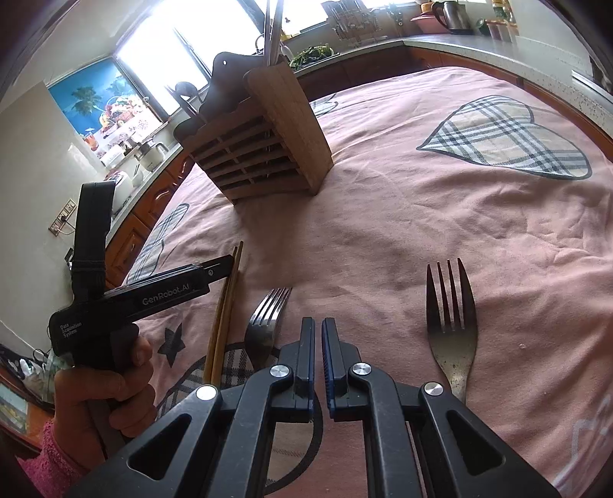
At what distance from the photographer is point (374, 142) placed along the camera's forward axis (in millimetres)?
245

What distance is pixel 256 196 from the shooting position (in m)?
0.283

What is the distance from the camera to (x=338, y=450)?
9.4 cm

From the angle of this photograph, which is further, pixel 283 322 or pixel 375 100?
pixel 375 100

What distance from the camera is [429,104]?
0.253m

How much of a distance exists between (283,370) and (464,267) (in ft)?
0.373

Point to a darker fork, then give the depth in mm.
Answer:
[454,329], 102 mm

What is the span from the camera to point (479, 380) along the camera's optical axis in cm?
8.2

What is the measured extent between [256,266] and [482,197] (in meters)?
0.196

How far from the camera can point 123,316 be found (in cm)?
11.0

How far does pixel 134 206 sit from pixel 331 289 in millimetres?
1217

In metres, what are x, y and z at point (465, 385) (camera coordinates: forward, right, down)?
(0.083, 0.073, 0.058)

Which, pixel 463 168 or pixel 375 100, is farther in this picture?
pixel 375 100

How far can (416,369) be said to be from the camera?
4.04 inches

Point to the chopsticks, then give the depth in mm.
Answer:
(224,318), 180 mm

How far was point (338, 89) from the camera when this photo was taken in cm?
101.3

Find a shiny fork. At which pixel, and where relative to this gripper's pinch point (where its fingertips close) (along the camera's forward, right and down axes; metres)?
(264, 326), offset (0.025, -0.033, 0.006)

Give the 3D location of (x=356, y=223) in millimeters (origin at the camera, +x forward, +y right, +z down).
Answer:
(180, 35, -31)

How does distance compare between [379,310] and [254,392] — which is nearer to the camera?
[254,392]

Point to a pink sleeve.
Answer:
[54,465]

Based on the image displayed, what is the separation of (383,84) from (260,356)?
53.7 cm

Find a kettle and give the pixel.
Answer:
[453,15]
